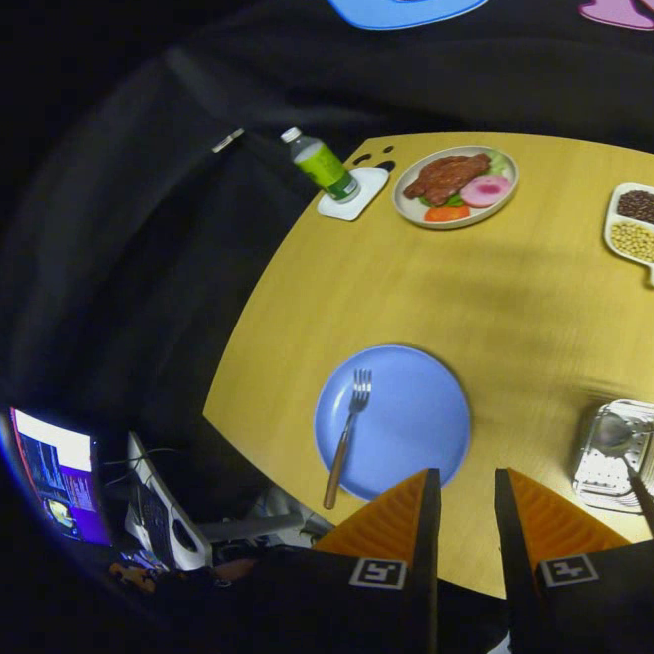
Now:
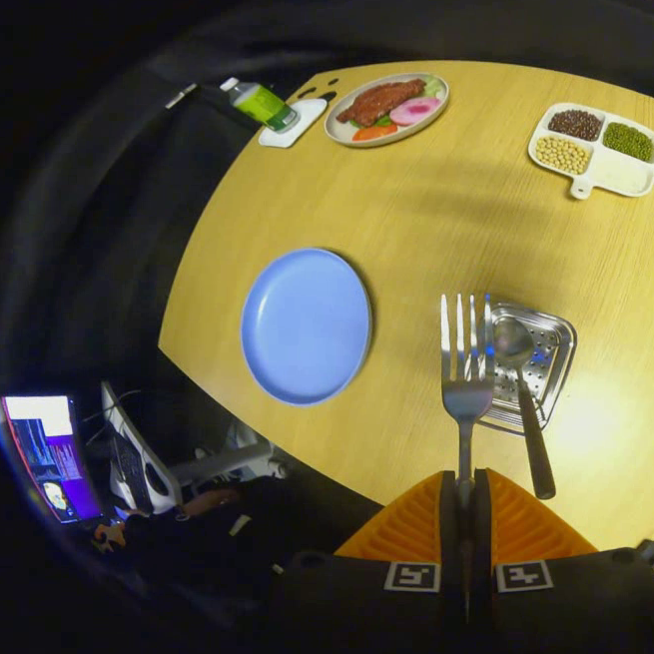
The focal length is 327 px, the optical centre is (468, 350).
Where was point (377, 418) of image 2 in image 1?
[470, 513]
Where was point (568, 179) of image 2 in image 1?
[645, 267]
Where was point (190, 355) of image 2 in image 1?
[241, 434]
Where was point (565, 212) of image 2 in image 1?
[645, 301]
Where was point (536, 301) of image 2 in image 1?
[628, 391]
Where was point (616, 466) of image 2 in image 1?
out of view
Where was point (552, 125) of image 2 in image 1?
[621, 208]
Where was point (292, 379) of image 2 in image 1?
[371, 472]
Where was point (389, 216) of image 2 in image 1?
[474, 306]
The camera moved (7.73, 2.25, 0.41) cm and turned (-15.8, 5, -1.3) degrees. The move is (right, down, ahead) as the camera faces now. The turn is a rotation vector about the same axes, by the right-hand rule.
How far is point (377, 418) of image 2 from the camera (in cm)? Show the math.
In image 1: (470, 513)
Lens distortion: too large to triangulate
Depth ≈ 37.9 cm
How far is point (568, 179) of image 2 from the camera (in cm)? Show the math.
In image 1: (645, 267)
Lens distortion: too large to triangulate
Depth ≈ 34.2 cm
